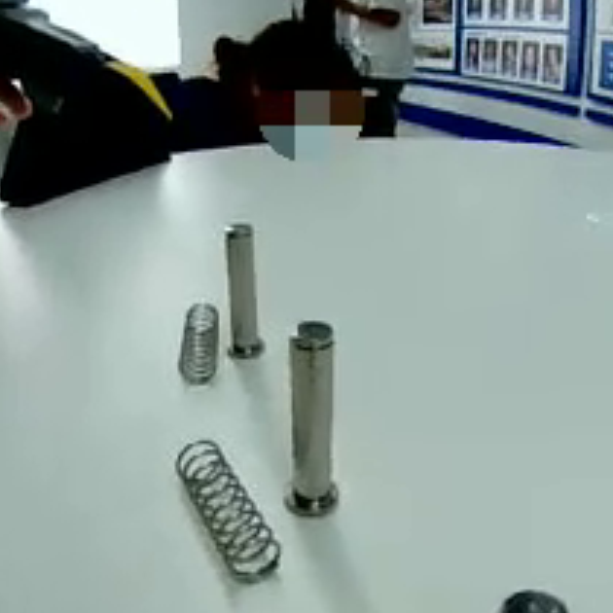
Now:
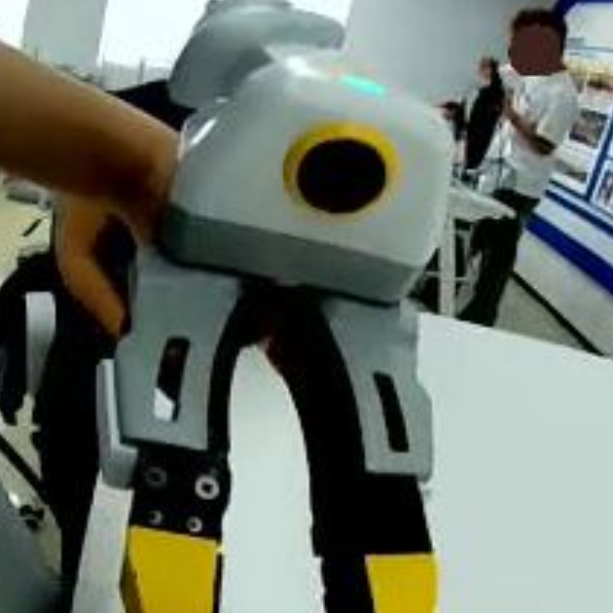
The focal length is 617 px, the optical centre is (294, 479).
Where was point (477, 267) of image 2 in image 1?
hidden
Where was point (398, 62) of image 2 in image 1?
[237, 4]
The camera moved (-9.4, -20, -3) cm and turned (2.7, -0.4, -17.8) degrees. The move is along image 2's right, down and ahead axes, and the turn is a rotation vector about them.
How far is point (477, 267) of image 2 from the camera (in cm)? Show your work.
In image 1: hidden, so can't triangulate
Estimated depth ≈ 239.1 cm
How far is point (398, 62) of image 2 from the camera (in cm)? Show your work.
In image 1: (237, 4)
Lens distortion: too large to triangulate
Estimated depth ≈ 376.6 cm
